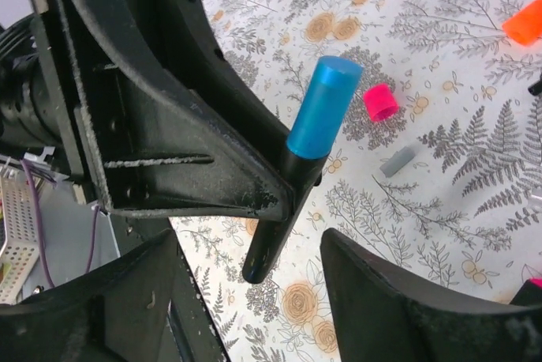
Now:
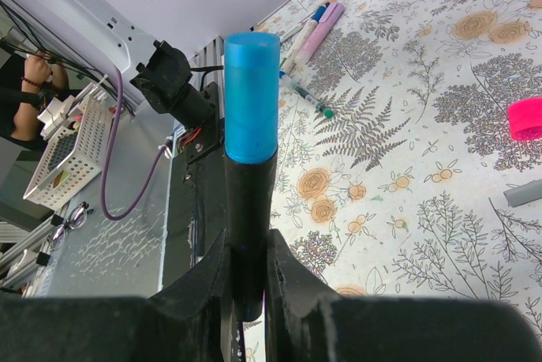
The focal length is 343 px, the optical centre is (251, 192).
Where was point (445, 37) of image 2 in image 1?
[301, 42]
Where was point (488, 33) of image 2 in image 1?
[332, 32]
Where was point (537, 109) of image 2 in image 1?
[383, 93]
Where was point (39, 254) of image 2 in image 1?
hidden
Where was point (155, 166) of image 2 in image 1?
[95, 227]
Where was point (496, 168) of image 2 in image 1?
[370, 148]
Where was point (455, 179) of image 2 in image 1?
[344, 166]
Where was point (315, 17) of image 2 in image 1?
hidden
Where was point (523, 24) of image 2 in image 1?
[353, 19]
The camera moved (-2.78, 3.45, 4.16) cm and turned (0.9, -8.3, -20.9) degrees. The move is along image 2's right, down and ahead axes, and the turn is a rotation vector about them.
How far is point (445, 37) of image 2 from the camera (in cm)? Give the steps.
Same point in image 1: (301, 42)
Lens distortion: small
With the camera's turn undone = (301, 42) rotated by (-0.9, 8.3, 20.9) degrees = (404, 80)
Disparity in y = 80 − 37 = 43 px
Pixels from centre = 80 − 192 = -112 px
Depth = (focal length × move down − pixels from centre × move ahead) / disparity = (343 × 3.45 − (-112) × 4.16) / 43 = (1183.35 − (-465.92)) / 43 = 1649.27 / 43 = 38.4 cm
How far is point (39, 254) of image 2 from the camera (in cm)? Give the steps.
Same point in image 1: hidden, so can't triangulate
Depth by eye ≈ 73.8 cm
